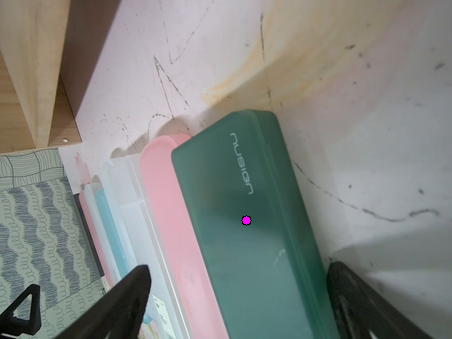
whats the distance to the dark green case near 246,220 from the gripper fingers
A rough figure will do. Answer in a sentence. That's about 3 centimeters.
